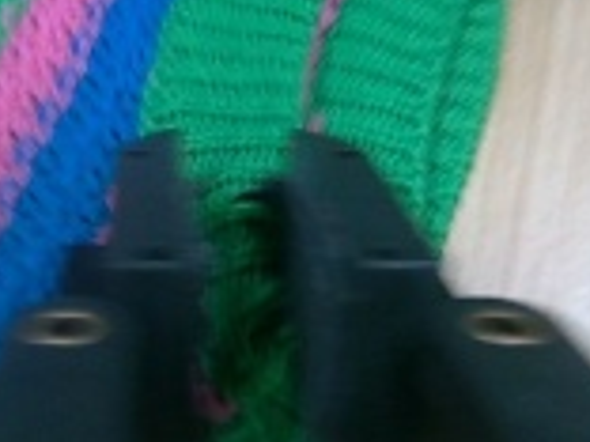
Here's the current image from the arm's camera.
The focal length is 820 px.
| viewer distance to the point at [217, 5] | 13 cm |
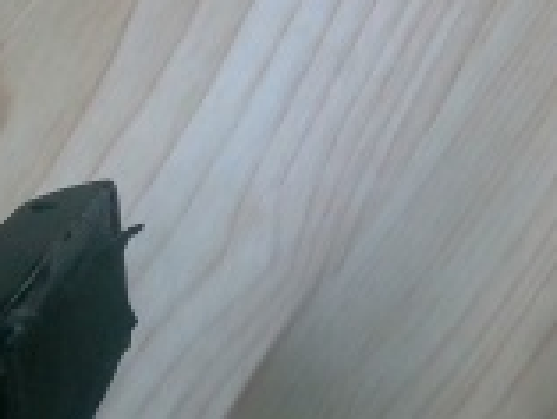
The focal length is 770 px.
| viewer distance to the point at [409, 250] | 13 cm |
